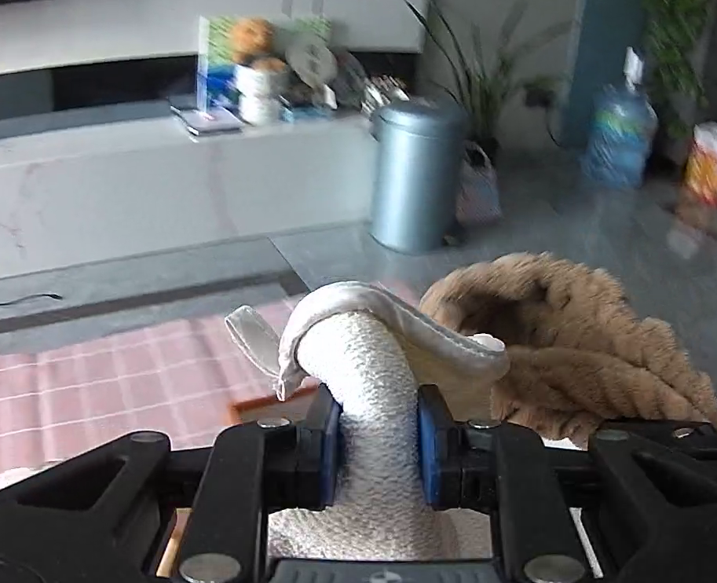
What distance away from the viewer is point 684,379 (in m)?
0.173

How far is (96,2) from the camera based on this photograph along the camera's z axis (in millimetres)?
1307

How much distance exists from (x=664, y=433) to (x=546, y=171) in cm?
229.7

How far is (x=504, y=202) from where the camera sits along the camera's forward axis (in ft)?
6.503

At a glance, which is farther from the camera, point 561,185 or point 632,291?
point 561,185

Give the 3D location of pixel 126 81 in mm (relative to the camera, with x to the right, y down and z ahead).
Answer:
(-654, -577, 1474)

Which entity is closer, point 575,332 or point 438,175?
point 575,332

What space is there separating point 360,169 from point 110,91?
0.756 metres

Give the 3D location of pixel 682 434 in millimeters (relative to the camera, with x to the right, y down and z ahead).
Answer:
(95, 43, 151)

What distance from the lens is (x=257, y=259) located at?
4.990 ft

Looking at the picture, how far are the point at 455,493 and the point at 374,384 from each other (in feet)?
0.119

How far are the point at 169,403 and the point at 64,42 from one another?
1297 mm

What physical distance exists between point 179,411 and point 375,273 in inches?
42.45

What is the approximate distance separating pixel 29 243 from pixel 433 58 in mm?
1392

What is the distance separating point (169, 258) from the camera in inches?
58.64

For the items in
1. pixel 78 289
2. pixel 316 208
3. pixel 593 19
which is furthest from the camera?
pixel 593 19

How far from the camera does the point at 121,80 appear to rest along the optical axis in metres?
1.464

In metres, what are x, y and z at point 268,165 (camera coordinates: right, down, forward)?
(-0.243, -0.334, 1.530)

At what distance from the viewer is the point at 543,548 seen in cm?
6.3

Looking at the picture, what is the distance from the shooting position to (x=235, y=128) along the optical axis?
4.898 feet

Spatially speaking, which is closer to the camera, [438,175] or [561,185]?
[438,175]

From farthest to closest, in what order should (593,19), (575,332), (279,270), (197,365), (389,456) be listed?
(593,19) → (279,270) → (197,365) → (575,332) → (389,456)

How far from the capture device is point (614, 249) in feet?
5.723
